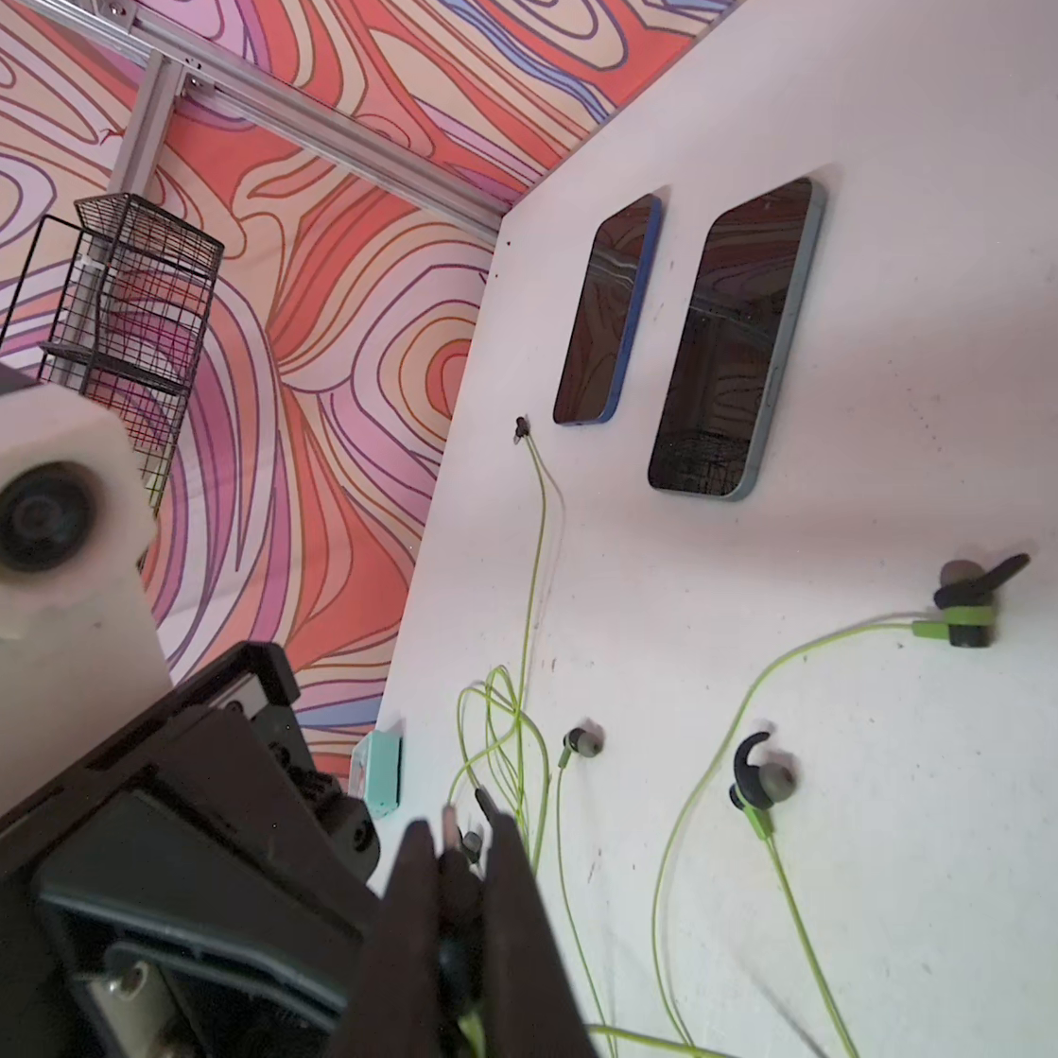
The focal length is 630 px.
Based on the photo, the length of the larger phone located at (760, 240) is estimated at 0.15 m.
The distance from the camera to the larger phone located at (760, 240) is 0.32 m.
